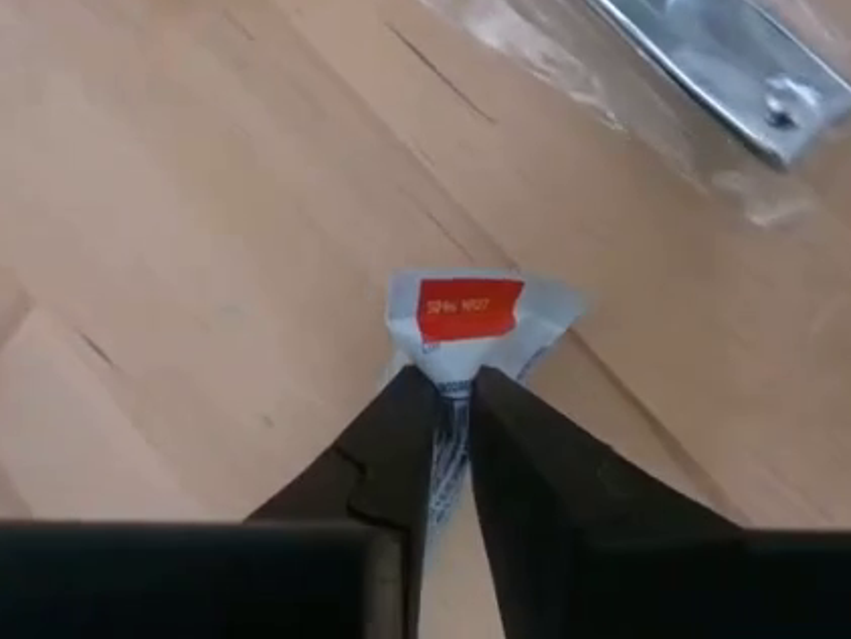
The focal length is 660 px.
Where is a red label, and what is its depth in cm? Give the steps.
Position in the image: (465, 306)
Edge pixels: (417, 311), (514, 311)
Apparent size = 514 - 417 = 97 px
Real size ≈ 1.7 cm
Distance from the camera = focal length * real size / apparent size = 660 * 1.7 / 97 = 11.6 cm
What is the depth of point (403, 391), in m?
0.09
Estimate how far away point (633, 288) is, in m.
0.12
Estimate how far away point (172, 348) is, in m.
0.15
